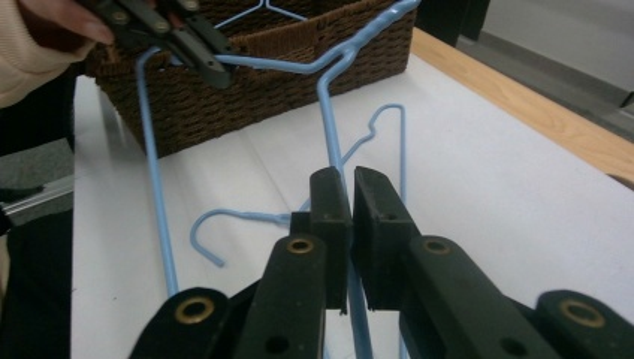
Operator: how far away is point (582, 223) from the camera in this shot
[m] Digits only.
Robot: 0.290
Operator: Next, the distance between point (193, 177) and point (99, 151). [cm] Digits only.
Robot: 13.8
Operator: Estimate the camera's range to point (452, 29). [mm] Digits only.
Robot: 1478
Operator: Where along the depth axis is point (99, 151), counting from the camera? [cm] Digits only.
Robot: 39.5
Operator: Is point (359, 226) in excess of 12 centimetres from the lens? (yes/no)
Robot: no
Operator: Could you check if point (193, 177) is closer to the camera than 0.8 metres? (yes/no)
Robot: yes
